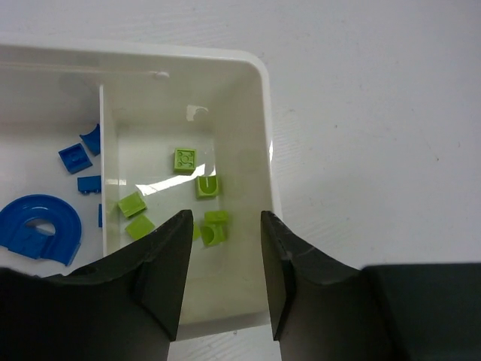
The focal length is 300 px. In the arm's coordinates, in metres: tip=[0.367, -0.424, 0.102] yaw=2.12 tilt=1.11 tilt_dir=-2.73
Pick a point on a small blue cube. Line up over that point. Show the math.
Small blue cube: pixel (74, 157)
Where the gripper would land: (207, 226)
Error right in the image ~ -0.095 m
Error up in the image ~ 0.048 m
Image right, in the arm's axes = (cos(yaw), sin(yaw)) = (cos(2.12), sin(2.12)) = (-0.522, 0.853)
Image up, in the arm's axes = (-sin(yaw), cos(yaw)) = (-0.853, -0.522)
Move = error right * image right + error up * image up = -0.095 * (-0.522, 0.853) + 0.048 * (-0.853, -0.522) = (0.009, -0.106) m
Goal = tip + move = (0.367, -0.424) + (0.009, -0.106) = (0.376, -0.530) m
Length of the move = sqrt(0.009**2 + (-0.106)**2) = 0.106 m
Lined up before the move (within 0.02 m)? 0.106 >= 0.02, so no
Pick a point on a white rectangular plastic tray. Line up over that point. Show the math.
White rectangular plastic tray: pixel (158, 98)
Where the gripper would land: (207, 226)
Error right in the image ~ -0.039 m
Error up in the image ~ 0.078 m
Image right, in the arm's axes = (cos(yaw), sin(yaw)) = (cos(2.12), sin(2.12)) = (-0.522, 0.853)
Image up, in the arm's axes = (-sin(yaw), cos(yaw)) = (-0.853, -0.522)
Move = error right * image right + error up * image up = -0.039 * (-0.522, 0.853) + 0.078 * (-0.853, -0.522) = (-0.046, -0.074) m
Goal = tip + move = (0.367, -0.424) + (-0.046, -0.074) = (0.321, -0.498) m
Length of the move = sqrt((-0.046)**2 + (-0.074)**2) = 0.087 m
Lined up before the move (within 0.02 m)? 0.087 >= 0.02, so no
